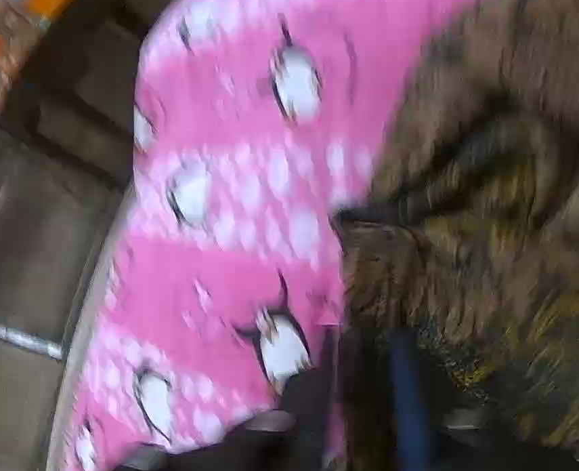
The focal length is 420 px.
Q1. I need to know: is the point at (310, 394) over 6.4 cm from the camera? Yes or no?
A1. Yes

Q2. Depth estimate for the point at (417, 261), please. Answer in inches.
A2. 4.4 in

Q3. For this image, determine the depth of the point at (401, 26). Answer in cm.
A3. 11.5 cm

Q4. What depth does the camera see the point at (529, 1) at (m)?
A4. 0.080 m

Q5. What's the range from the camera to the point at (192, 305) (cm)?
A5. 19.2 cm

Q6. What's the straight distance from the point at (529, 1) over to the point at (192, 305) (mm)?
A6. 179 mm

